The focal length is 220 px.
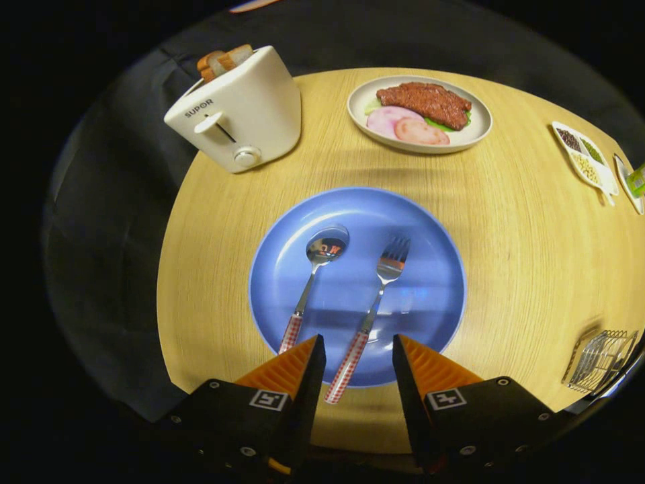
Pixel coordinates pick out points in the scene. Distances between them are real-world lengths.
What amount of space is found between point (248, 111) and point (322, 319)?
0.882 ft

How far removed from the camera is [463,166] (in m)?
0.21

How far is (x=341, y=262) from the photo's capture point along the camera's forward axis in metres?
0.22

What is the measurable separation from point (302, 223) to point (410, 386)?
7.75 inches

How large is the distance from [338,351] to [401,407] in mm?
104

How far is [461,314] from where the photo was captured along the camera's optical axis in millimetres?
148

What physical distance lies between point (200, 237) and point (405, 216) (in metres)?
0.29

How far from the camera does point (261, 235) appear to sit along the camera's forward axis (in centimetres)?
26.6

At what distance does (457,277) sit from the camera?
0.531 ft

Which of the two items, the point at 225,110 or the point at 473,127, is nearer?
the point at 225,110

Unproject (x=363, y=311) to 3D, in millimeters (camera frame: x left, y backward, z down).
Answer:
(-37, -198, 76)

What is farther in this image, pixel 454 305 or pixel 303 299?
pixel 303 299

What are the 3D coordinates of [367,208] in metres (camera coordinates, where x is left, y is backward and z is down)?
(-0.045, -0.218, -0.040)

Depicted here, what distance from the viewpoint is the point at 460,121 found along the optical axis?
0.21 meters

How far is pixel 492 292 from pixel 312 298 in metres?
0.18

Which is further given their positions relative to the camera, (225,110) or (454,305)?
(225,110)

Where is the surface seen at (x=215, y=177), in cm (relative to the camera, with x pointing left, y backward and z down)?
(18.8, -33.3, -12.5)

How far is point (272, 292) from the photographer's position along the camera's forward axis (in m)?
0.23

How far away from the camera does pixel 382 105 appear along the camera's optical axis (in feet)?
0.83

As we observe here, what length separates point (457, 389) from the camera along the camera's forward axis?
56 mm

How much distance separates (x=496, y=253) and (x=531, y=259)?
0.05 m
